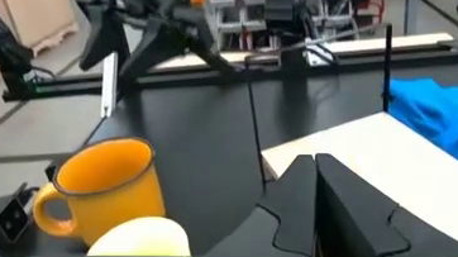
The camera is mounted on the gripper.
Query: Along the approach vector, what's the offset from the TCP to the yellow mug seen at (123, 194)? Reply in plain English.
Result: Along the tool axis, the yellow mug seen at (123, 194) sits beyond the tool tip by 0.268 m.
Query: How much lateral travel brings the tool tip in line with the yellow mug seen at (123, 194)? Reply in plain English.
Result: The left/right displacement of the yellow mug seen at (123, 194) relative to the tool tip is 0.170 m to the left.
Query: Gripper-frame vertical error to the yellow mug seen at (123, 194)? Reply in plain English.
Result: In the wrist view, the vertical jog that puts the tool tip in line with the yellow mug seen at (123, 194) is 0.186 m down.
